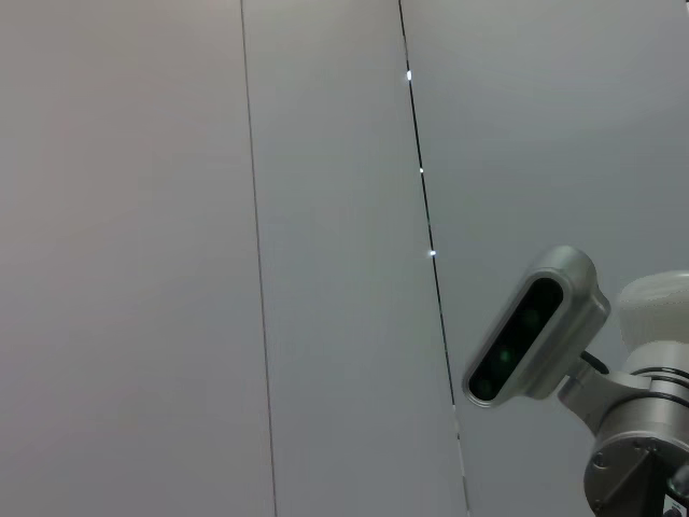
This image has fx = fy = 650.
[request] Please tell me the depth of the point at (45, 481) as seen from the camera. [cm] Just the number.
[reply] 46.1
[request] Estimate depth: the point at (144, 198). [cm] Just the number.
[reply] 59.5
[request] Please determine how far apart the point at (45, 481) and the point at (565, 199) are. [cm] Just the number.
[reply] 70.8
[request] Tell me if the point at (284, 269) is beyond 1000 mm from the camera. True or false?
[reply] False.
